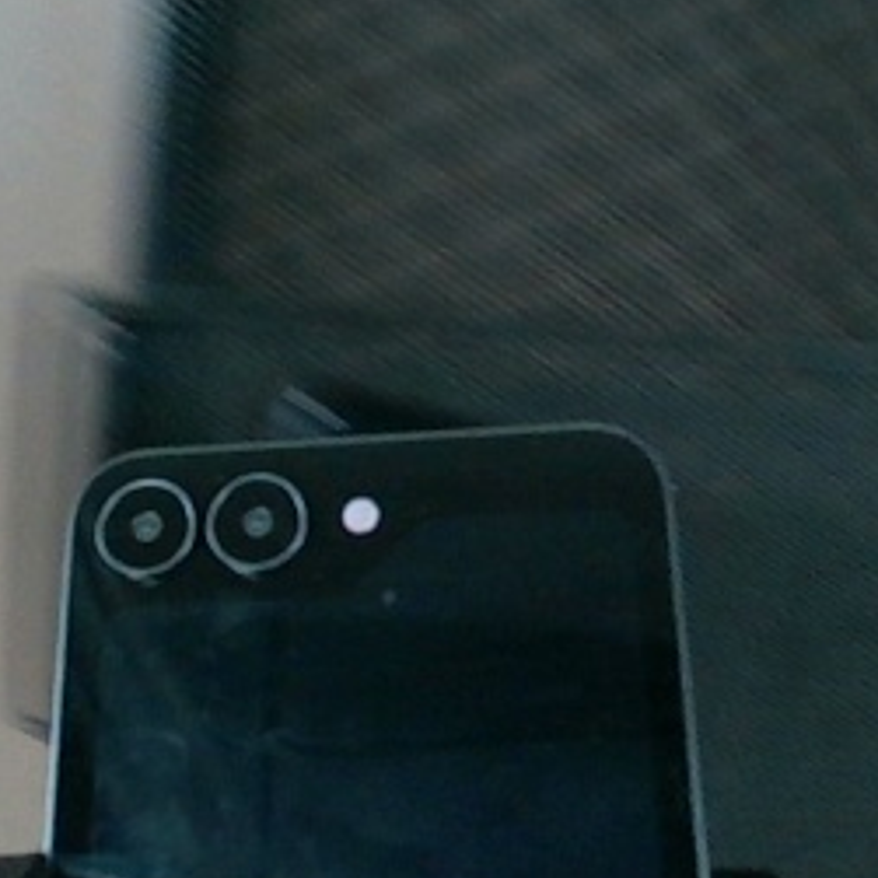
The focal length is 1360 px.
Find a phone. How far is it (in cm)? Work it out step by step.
Position in the image: (376, 841)
Edges: (50, 842), (692, 804)
Size in pixels = sqrt((692 - 50)**2 + (842 - 804)**2) = 643 px
Physical size ~ 7.2 cm
Depth = focal length * physical size / size in pixels = 1360 * 7.2 / 643 = 15.2 cm
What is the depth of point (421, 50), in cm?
38.3
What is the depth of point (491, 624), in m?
0.155
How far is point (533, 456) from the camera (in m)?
0.161
